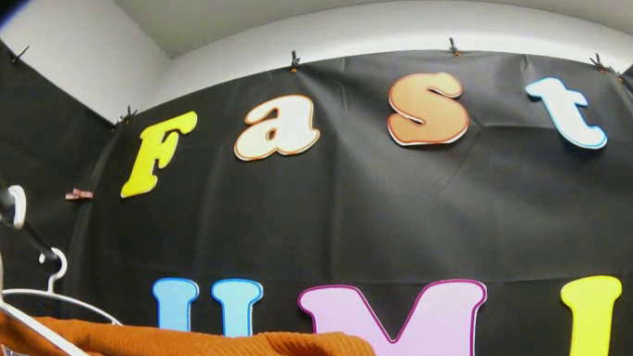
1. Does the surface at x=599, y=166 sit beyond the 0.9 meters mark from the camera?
no
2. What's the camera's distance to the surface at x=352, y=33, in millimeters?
In camera coordinates, the surface at x=352, y=33 has a depth of 1620 millimeters.
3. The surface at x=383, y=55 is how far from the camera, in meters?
The depth of the surface at x=383, y=55 is 0.848 meters.
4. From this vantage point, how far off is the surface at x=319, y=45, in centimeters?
From the lens, the surface at x=319, y=45 is about 162.9 centimeters away.
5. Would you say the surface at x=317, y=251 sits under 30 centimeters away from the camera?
no
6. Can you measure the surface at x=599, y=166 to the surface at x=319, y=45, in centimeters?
A straight line from the surface at x=599, y=166 to the surface at x=319, y=45 would be 158.2 centimeters long.
